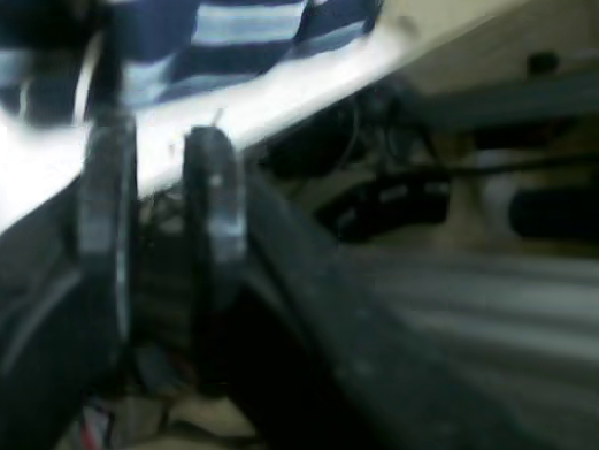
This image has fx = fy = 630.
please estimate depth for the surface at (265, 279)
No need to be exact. 8 centimetres
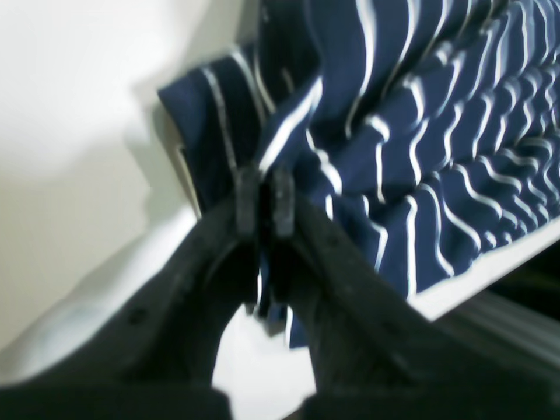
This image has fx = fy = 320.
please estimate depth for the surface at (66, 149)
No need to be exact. 12 centimetres
